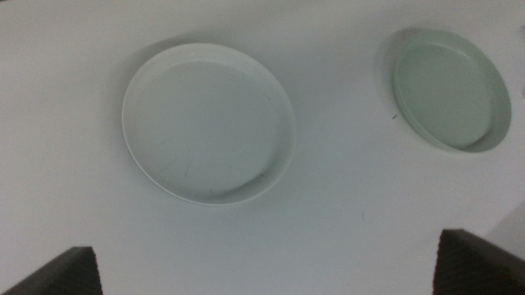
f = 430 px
**What's the sideways correction so the jaws line up with the white bowl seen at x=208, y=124? A rough figure will do.**
Relative to the jaws, the side-to-side position of the white bowl is 2 inches left.

**By how much should the gripper move forward to bring its tips level with the white bowl? A rough figure will do.**
The approach depth from the fingertips to the white bowl is about 14 inches.

